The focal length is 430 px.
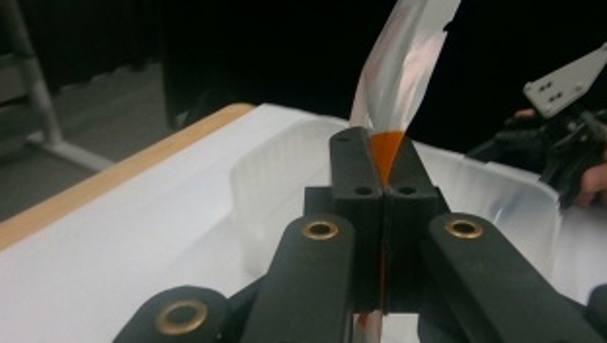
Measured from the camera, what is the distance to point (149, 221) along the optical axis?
0.42 metres

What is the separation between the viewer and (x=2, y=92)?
155.6 cm

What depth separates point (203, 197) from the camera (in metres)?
0.46

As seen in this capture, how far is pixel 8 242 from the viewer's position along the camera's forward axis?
0.39 m

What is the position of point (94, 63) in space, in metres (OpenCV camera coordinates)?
(-1.038, -0.542, 2.212)

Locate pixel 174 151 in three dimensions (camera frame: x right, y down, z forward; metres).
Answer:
(-0.158, -0.025, 0.542)

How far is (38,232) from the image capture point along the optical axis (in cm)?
40.0

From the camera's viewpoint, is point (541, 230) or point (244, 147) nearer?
point (541, 230)

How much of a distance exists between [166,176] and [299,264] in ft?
1.46

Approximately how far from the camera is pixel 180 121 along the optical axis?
1655mm

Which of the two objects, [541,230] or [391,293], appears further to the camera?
[541,230]

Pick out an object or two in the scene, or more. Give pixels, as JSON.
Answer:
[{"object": "pouch", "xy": [410, 53]}]

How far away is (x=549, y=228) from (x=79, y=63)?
2.31 meters

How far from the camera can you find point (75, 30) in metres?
2.08

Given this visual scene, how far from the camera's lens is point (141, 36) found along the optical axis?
238.4 centimetres

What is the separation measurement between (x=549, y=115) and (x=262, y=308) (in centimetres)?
41.1

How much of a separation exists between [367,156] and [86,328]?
0.29 meters

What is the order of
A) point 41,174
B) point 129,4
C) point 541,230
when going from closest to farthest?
1. point 541,230
2. point 41,174
3. point 129,4
